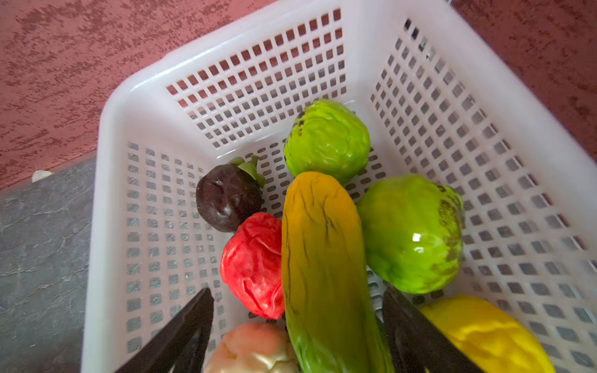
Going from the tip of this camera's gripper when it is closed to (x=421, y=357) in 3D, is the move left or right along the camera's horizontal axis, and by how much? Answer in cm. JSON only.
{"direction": "right", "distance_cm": 4.2}

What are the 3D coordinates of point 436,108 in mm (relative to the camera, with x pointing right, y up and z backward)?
(103, 50, -152)

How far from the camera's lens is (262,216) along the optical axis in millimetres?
167

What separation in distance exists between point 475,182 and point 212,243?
221mm

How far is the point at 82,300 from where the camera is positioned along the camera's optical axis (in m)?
0.243

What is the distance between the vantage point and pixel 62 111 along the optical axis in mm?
265

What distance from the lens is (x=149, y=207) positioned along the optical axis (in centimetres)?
16.7

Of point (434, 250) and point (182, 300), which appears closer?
point (434, 250)

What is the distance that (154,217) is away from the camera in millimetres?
166

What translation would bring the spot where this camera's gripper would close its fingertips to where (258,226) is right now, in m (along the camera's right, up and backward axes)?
(-0.027, 0.018, -0.065)

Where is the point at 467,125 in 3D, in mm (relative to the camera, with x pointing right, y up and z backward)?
(111, 34, -134)

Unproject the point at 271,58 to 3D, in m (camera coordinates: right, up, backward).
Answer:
(-0.022, 0.105, -0.192)

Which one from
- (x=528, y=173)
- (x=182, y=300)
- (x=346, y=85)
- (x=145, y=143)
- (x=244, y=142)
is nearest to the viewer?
(x=528, y=173)

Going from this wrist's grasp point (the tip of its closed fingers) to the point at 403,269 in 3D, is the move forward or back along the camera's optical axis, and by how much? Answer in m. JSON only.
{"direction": "forward", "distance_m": 0.034}

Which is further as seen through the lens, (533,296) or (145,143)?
(145,143)

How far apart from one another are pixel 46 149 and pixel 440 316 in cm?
51.1

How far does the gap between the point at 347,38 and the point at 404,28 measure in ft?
0.157

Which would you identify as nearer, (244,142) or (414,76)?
(414,76)

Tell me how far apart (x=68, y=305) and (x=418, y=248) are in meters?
0.373

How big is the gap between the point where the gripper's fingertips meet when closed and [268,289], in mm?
54

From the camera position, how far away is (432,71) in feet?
0.483

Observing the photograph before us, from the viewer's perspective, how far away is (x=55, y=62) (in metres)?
0.218

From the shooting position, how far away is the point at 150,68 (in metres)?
0.176

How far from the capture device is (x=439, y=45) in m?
0.138

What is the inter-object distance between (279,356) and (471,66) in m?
0.204

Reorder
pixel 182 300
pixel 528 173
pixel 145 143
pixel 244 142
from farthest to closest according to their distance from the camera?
pixel 244 142 > pixel 145 143 > pixel 182 300 > pixel 528 173

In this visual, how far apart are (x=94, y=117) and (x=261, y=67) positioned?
262 mm
